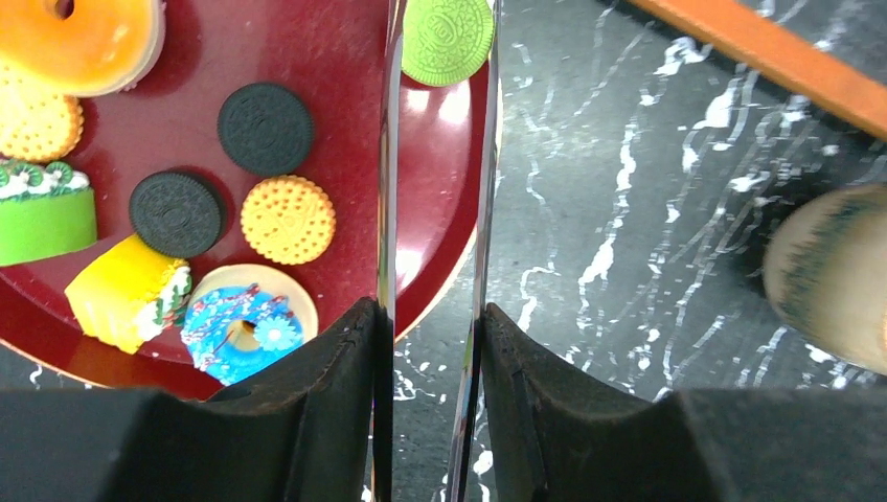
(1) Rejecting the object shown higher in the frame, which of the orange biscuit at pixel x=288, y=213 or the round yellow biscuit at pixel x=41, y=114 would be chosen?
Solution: the orange biscuit
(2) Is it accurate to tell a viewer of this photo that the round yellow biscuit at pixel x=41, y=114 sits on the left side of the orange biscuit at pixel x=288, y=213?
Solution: yes
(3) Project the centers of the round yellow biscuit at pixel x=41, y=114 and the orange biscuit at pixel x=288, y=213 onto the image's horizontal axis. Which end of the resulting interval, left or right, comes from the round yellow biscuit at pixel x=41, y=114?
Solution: left
